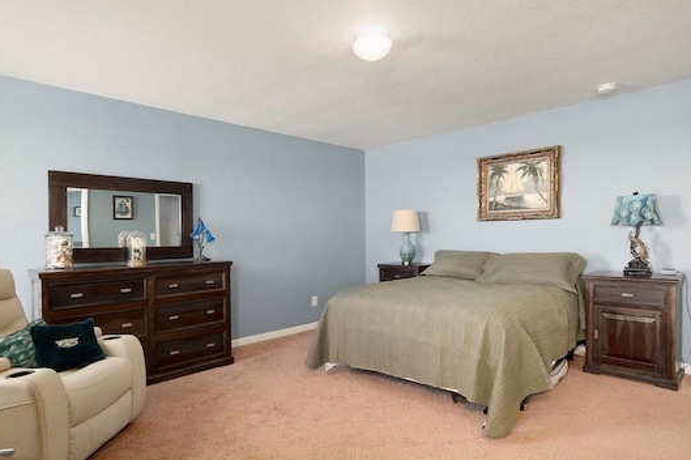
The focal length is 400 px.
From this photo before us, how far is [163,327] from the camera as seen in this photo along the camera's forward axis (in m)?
3.20

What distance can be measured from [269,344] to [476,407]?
7.60ft

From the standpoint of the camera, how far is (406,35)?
2423mm

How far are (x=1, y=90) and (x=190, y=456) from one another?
2904 mm

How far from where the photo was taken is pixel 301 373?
130 inches

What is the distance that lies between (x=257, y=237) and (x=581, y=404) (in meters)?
3.22

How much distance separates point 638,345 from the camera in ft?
10.2

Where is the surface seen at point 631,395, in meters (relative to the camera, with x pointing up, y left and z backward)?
(-1.15, -1.98, -2.85)

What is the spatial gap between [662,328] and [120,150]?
4510mm

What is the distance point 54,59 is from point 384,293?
2.83m

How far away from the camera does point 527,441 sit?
87.0 inches

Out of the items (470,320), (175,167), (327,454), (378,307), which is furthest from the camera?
(175,167)

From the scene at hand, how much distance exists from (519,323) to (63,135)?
364 cm

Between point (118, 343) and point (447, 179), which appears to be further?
point (447, 179)

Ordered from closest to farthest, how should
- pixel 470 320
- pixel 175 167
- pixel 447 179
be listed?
pixel 470 320, pixel 175 167, pixel 447 179

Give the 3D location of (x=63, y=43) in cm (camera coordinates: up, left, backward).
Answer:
(114, 173, -239)

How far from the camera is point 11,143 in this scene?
9.41ft

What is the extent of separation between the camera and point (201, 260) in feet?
12.0

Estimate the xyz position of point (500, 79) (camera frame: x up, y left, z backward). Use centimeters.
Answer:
(116, -119, -315)

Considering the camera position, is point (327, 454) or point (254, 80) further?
point (254, 80)

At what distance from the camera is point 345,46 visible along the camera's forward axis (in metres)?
2.53

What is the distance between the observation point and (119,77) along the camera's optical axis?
115 inches

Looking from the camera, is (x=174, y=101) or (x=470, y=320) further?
(x=174, y=101)
